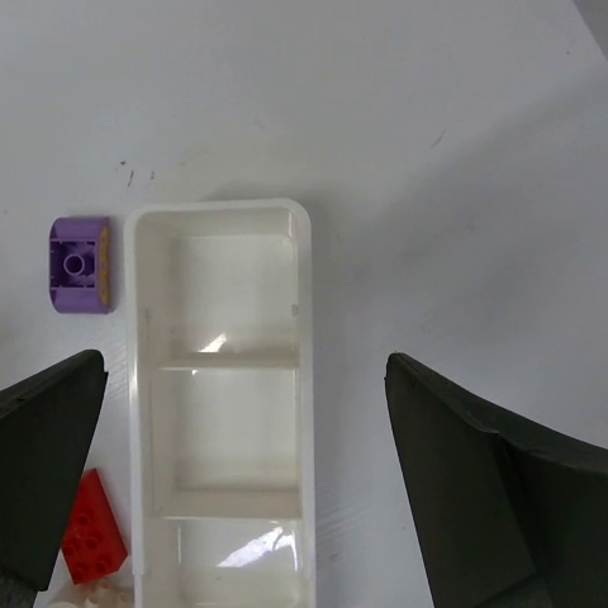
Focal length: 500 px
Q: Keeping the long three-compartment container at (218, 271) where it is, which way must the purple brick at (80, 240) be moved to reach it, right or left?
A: right
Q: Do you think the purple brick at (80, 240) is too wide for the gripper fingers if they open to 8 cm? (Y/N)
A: N
